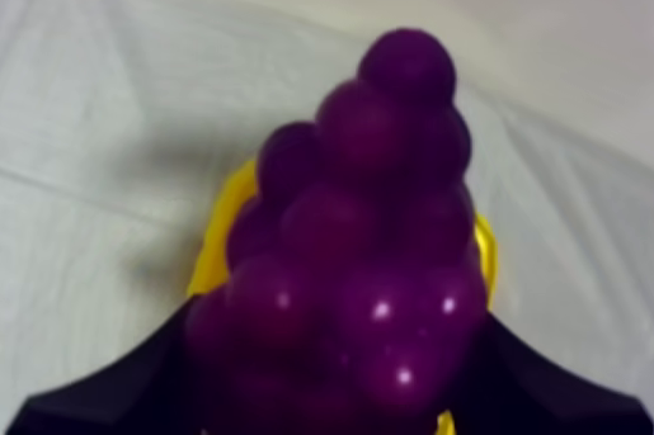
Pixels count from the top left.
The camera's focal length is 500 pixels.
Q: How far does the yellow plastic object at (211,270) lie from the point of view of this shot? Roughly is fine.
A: 24 cm
